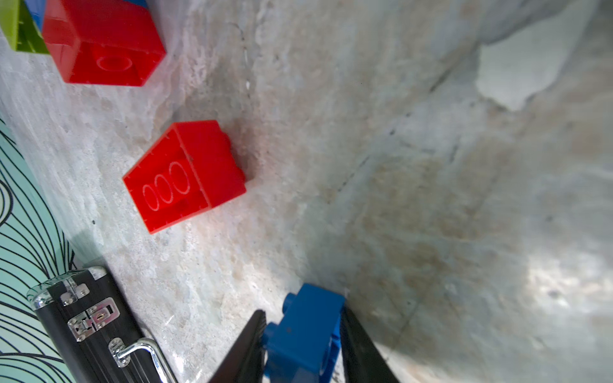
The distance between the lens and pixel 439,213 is 64 millimeters.
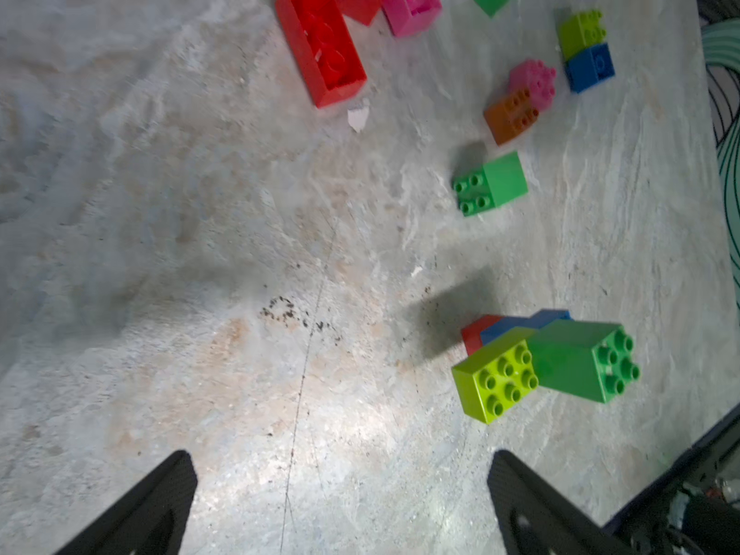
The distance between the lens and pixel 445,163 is 266 millimeters.
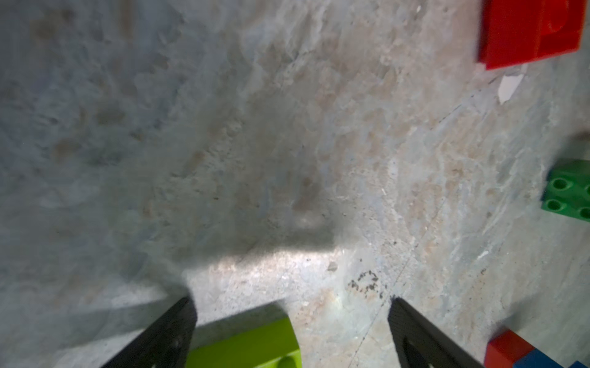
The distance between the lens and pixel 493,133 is 132 millimeters.
